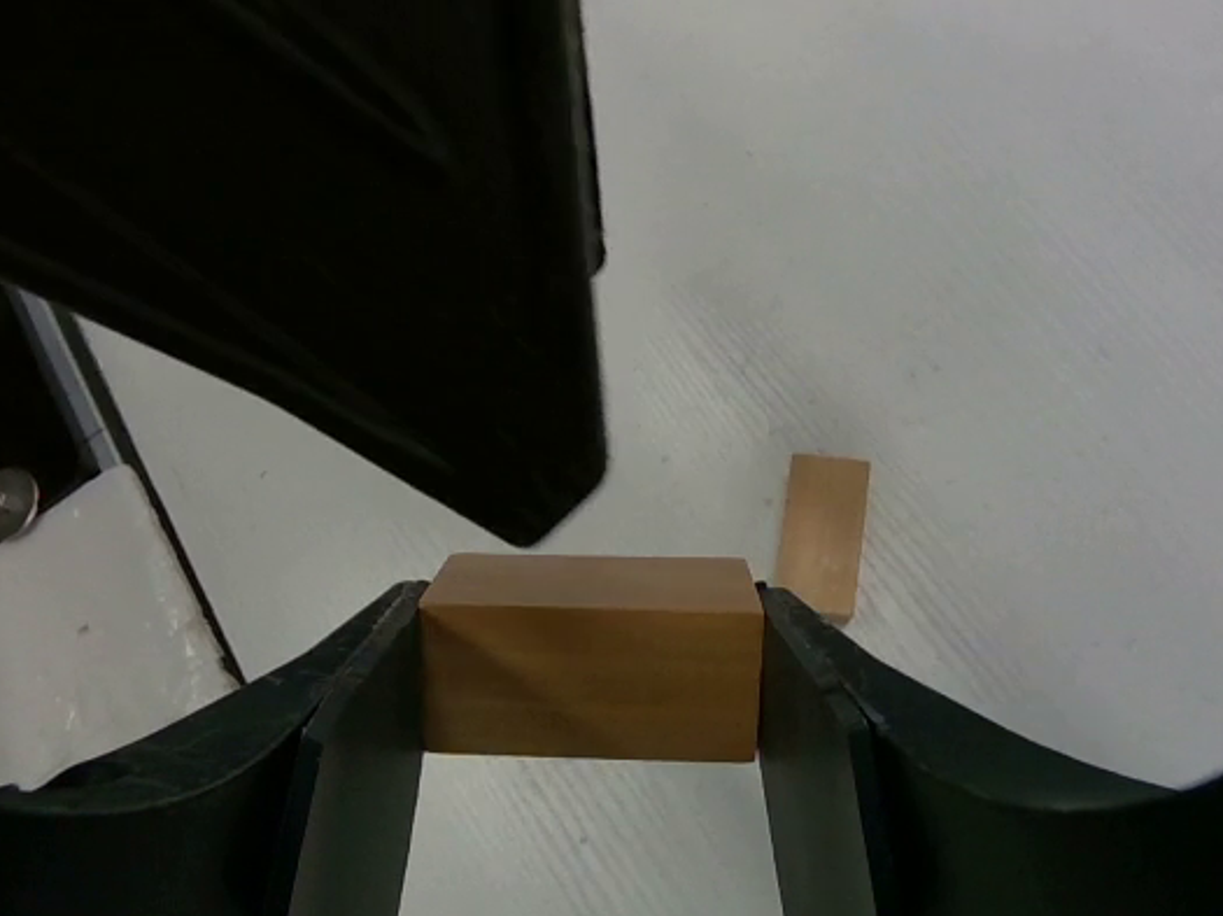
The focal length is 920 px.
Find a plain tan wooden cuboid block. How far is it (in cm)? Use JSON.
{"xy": [557, 656], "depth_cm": 13.4}
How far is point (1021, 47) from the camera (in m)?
0.34
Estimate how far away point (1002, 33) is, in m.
0.34
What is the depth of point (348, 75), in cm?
6.5
